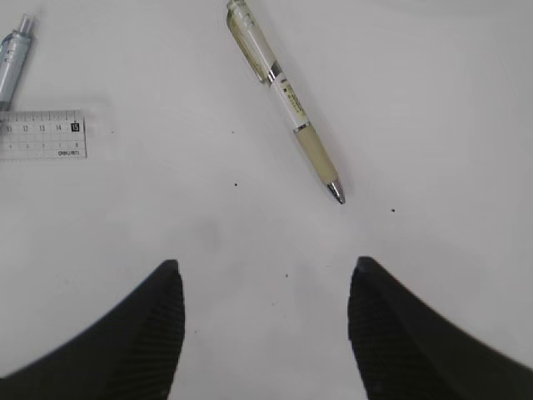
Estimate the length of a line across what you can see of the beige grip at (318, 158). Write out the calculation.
Real size ≈ 3.6 cm
Endpoints: (303, 128), (331, 181)
Size in the image = √((331 - 303)² + (181 - 128)²) = 60 px
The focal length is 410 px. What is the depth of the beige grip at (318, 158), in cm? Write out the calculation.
Distance from the camera = focal length × real size / size in the image = 410 × 3.6 / 60 = 24.6 cm
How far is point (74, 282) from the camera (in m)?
0.269
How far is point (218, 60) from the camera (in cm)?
25.0
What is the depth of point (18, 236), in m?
0.266
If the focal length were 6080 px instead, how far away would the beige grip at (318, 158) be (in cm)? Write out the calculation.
Distance from the camera = focal length × real size / size in the image = 6080 × 3.6 / 60 = 364.8 cm
